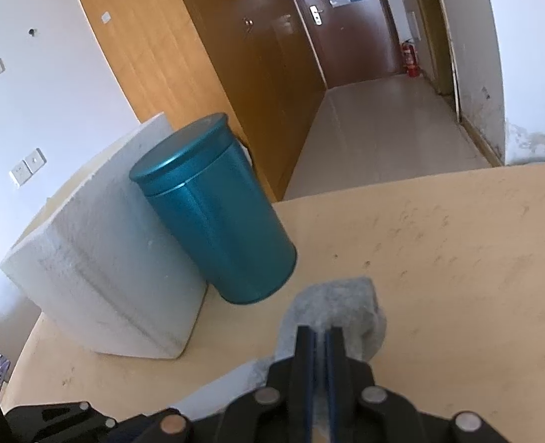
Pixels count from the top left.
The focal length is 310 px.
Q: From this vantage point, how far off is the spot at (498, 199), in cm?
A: The camera is 23.2 centimetres from the spot at (498, 199).
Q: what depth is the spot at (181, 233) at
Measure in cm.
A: That's 23.1 centimetres.
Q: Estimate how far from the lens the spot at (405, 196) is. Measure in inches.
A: About 11.5 inches.
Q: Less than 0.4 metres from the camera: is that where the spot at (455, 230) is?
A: Yes
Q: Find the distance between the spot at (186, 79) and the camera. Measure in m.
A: Roughly 1.452 metres.
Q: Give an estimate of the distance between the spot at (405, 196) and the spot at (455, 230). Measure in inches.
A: Around 2.9 inches, point to point.
